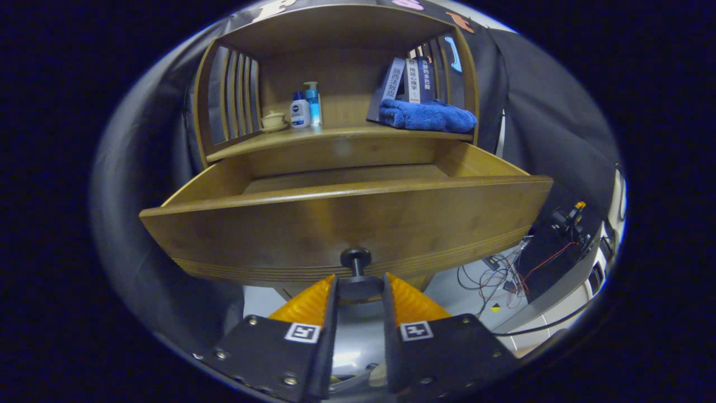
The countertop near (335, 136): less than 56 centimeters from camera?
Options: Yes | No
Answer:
Yes
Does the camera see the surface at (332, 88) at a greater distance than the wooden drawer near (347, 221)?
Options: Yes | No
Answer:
Yes
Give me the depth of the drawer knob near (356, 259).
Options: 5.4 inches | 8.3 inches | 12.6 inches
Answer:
5.4 inches
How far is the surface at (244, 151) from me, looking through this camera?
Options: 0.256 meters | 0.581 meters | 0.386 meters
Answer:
0.256 meters
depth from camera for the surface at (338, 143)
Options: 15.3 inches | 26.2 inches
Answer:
15.3 inches
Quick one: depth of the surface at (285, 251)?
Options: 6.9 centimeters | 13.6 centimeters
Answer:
13.6 centimeters
